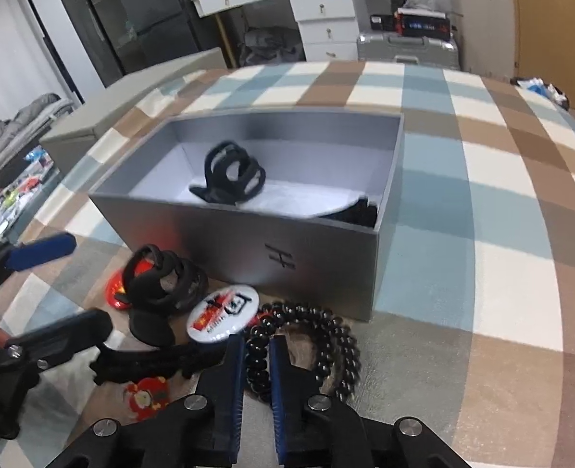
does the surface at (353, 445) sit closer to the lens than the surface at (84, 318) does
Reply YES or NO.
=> YES
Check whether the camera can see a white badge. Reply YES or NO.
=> YES
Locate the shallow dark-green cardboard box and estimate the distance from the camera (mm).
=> I can't tell, because I don't see any shallow dark-green cardboard box.
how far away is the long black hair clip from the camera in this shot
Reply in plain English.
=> Close to 134 mm.
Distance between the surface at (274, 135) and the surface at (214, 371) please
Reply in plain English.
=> Best guess: 157 mm.
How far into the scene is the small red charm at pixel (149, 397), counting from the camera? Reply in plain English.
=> The camera is 115 mm from the small red charm at pixel (149, 397).
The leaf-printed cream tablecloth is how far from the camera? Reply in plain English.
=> I don't see any leaf-printed cream tablecloth in this image.
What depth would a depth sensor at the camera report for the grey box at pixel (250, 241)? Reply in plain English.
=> Roughly 131 mm from the viewpoint.
